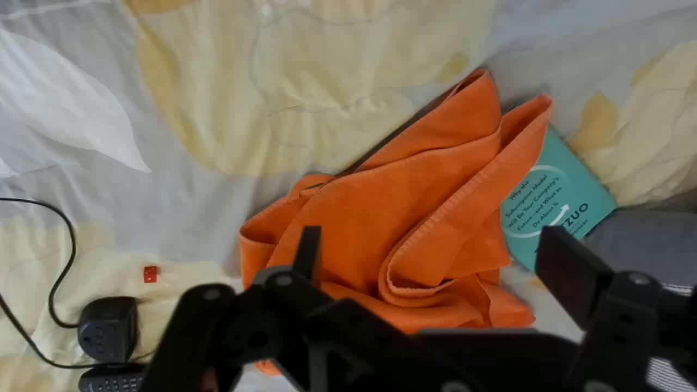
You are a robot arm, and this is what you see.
the surface at <26, 86> depth from viewpoint: 42.0 centimetres
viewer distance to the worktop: can't see any worktop
true distance the surface at <458, 35> to the teal book near <556, 202>: 27.8 centimetres
lens-to-surface at <617, 201> distance: 60.3 centimetres
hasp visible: no
